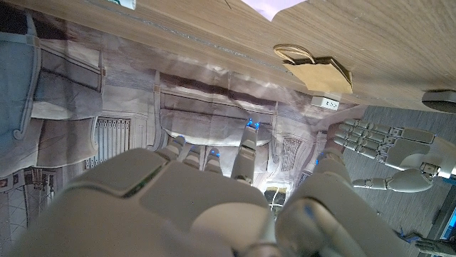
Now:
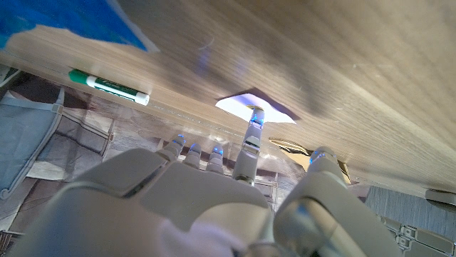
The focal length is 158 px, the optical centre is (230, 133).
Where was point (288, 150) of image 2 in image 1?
[293, 63]
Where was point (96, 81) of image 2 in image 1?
out of view
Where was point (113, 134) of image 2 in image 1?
[105, 68]
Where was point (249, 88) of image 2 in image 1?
out of view
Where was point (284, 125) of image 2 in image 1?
[296, 10]
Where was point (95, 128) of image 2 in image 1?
[83, 62]
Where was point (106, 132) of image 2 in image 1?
[96, 66]
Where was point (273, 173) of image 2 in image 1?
[274, 102]
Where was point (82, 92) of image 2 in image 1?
[53, 17]
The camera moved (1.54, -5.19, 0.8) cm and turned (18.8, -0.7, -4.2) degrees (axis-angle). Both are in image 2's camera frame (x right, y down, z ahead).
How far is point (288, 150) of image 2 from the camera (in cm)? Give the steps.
Same point in image 1: (293, 63)
Lens distortion: small, but non-square pixels can throw off triangulation
Estimated depth ≈ 38.2 cm
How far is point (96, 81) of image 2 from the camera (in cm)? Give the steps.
Same point in image 1: out of view, so can't triangulate
Estimated depth ≈ 25.6 cm
